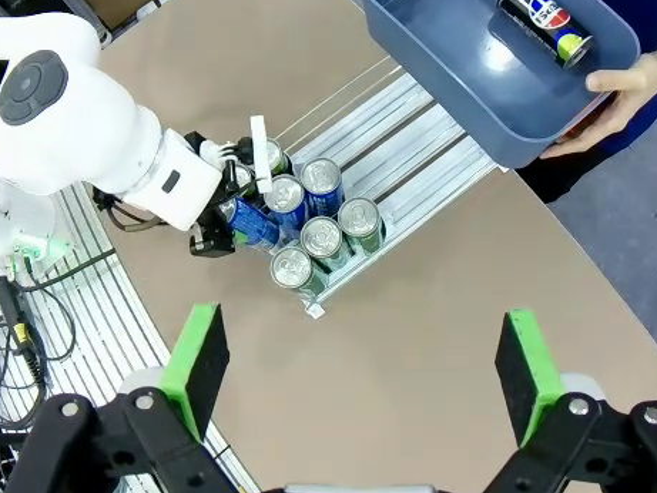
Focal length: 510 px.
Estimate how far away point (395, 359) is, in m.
0.700
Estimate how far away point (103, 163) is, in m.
0.386
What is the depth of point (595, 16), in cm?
50.9
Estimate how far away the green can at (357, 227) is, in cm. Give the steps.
Real span: about 4.9 cm
Opposite edges: (345, 234), (381, 216)
Span in the image = sqrt((381 - 345)^2 + (234 - 216)^2) = 40 px
Distance from the camera = focal length * real span / span in the image = 510 * 4.9 / 40 = 62.5 cm
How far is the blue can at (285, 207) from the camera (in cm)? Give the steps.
Real span: about 4.9 cm
Opposite edges: (272, 215), (304, 196)
Span in the image = sqrt((304 - 272)^2 + (215 - 196)^2) = 37 px
Distance from the camera = focal length * real span / span in the image = 510 * 4.9 / 37 = 67.5 cm
